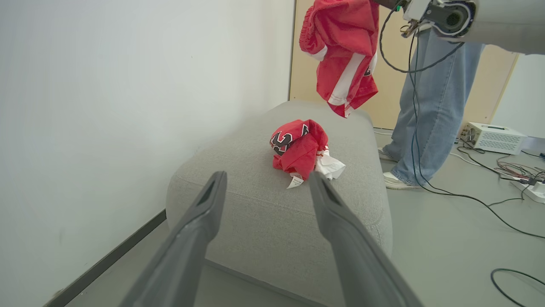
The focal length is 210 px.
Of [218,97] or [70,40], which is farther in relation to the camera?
[218,97]

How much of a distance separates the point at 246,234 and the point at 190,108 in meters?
0.667

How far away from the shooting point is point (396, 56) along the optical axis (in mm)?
1637

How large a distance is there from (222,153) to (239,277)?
1.228 feet

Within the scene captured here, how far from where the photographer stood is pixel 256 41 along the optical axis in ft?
4.366

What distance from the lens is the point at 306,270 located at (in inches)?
18.19

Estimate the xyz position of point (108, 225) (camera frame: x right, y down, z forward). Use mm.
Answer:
(-549, 210, 670)

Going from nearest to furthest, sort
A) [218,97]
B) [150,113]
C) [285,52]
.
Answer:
[150,113], [218,97], [285,52]

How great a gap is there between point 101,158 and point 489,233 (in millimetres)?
1509

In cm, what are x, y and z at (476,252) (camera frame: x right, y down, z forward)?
(78.9, 34.8, 75.7)

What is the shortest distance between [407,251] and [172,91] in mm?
1091

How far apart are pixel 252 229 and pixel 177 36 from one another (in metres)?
0.764

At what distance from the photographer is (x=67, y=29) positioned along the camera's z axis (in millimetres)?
475

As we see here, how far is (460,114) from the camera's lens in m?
0.861

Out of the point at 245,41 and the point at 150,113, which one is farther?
the point at 245,41

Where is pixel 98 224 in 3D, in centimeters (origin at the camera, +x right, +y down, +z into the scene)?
(-55.7, 19.9, 63.7)

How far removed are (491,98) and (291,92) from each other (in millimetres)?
1719

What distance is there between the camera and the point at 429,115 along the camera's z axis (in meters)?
0.935

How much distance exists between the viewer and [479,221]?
2.978 feet

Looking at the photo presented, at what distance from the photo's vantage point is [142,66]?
67.3 centimetres

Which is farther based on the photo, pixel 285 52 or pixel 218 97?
pixel 285 52

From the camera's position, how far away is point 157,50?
0.707m

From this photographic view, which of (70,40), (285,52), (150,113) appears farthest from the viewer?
(285,52)
